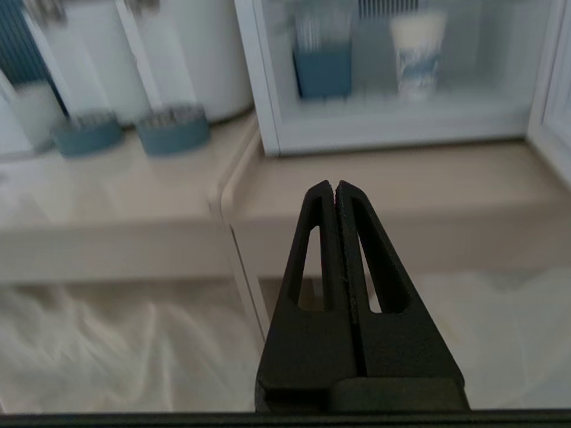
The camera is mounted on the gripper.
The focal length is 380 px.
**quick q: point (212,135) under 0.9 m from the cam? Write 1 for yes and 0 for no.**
1

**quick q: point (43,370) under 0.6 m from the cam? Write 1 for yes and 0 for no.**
0

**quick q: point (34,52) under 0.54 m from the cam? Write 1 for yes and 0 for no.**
0

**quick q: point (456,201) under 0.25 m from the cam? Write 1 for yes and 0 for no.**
0

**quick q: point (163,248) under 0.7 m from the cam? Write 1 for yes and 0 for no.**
1

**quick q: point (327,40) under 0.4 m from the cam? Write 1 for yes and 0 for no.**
0

